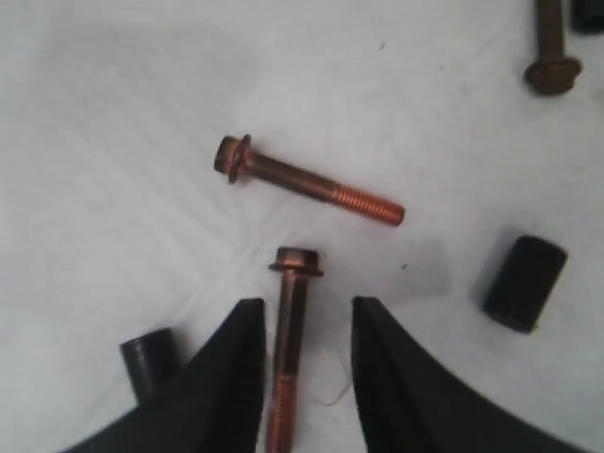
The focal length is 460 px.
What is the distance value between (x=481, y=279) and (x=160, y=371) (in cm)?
12.4

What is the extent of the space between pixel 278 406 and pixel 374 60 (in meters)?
0.14

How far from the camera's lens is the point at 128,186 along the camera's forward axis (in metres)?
0.18

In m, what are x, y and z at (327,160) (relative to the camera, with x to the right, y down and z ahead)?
(0.010, -0.019, 0.189)

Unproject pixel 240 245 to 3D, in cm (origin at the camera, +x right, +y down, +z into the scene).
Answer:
(-2.4, 1.5, 18.1)

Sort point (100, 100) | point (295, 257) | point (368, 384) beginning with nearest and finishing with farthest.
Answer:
point (368, 384)
point (295, 257)
point (100, 100)

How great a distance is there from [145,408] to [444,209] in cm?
14.5

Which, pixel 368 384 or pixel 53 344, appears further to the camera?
pixel 53 344

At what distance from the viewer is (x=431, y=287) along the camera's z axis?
0.598ft

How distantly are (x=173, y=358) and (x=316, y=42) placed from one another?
13.8cm

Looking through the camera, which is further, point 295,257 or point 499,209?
point 499,209

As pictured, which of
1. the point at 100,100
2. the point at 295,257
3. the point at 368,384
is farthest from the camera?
the point at 100,100

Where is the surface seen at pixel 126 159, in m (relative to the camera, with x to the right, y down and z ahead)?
(-0.069, -0.018, 0.184)

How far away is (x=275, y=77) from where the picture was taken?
0.19 m

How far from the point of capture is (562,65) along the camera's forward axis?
0.602ft

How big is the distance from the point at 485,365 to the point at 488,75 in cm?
11.9

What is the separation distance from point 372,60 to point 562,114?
84 millimetres

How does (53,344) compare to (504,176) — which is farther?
(504,176)

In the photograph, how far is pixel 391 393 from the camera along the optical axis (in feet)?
0.26

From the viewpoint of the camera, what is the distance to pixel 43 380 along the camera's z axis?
0.553 ft

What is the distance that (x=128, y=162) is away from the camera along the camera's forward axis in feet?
0.60

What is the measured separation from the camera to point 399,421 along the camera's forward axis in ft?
0.24

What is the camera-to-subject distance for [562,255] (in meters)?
0.17
